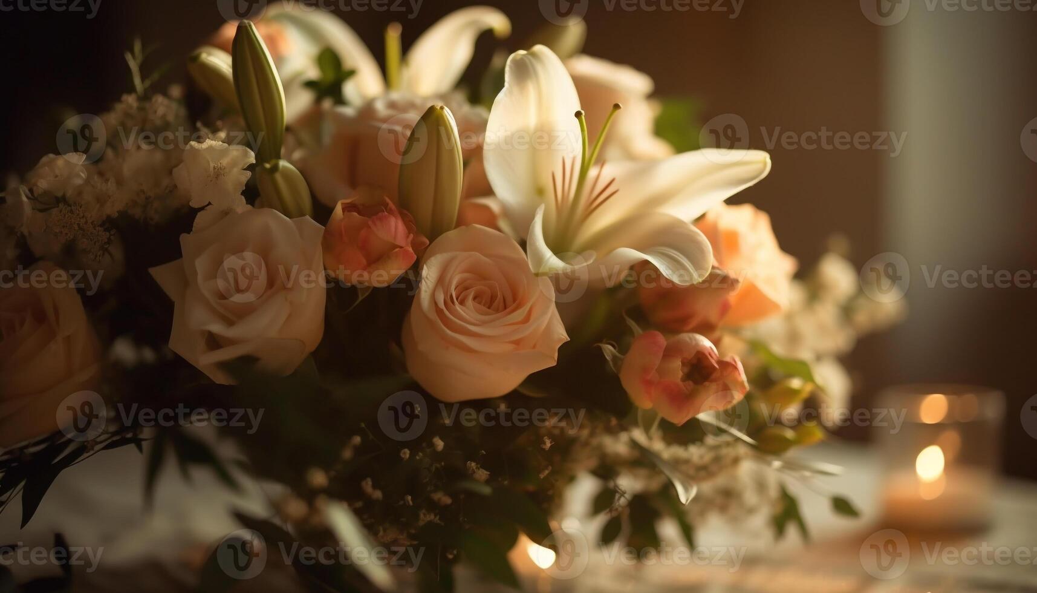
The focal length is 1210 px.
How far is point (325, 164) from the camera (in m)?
0.490
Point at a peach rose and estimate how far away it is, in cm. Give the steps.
Position in the image: (247, 293)
Edges: (185, 357), (315, 222)
Span in pixels = √((315 - 185)² + (357 - 222)²) = 187 px
True span ≈ 6.7 cm
Depth = focal length · true span / span in pixels = 1210 · 6.7 / 187 = 43.4 cm
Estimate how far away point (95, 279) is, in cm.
47.0
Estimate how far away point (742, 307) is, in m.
0.506
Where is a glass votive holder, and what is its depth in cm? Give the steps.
Position in the image: (939, 455)
Edges: (930, 530), (948, 384)
Span in pixels = √((948 - 930)² + (530 - 384)²) = 147 px
True span ≈ 8.0 cm
Depth = focal length · true span / span in pixels = 1210 · 8.0 / 147 = 65.9 cm
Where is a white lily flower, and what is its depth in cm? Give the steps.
Position in the image: (598, 193)
Edges: (488, 124), (710, 247)
Span in pixels = √((710 - 488)² + (247 - 124)²) = 254 px
True span ≈ 10.0 cm
Depth = focal length · true span / span in pixels = 1210 · 10.0 / 254 = 47.6 cm
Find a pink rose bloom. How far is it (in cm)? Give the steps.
Position in the image: (373, 141)
Edges: (291, 158), (485, 118)
Span in pixels = √((485 - 291)² + (158 - 118)²) = 198 px
True span ≈ 8.0 cm
Depth = focal length · true span / span in pixels = 1210 · 8.0 / 198 = 48.9 cm
